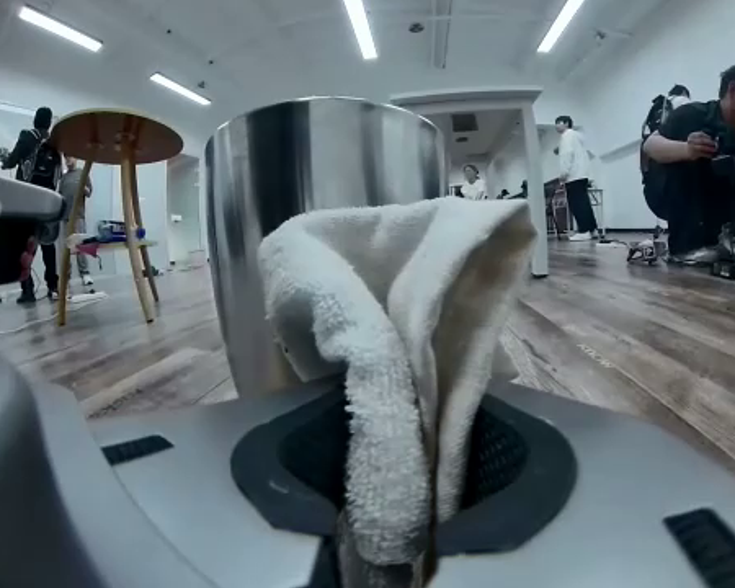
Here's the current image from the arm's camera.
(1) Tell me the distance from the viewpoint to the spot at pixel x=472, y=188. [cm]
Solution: 312.7 cm
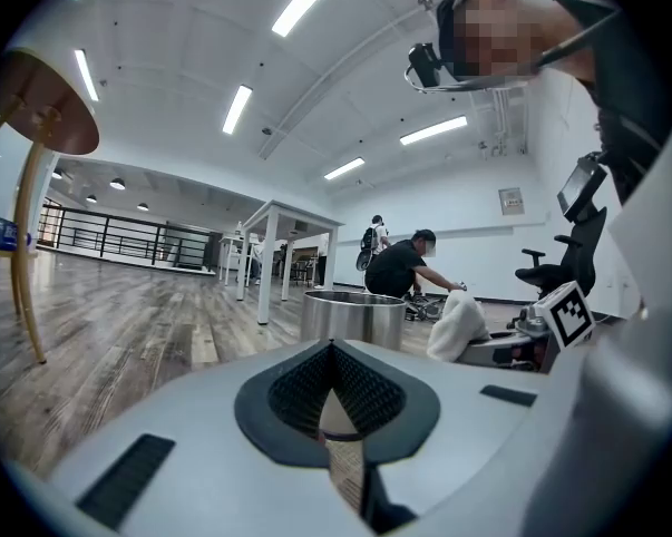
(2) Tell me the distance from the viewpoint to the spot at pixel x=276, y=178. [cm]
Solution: 432.1 cm
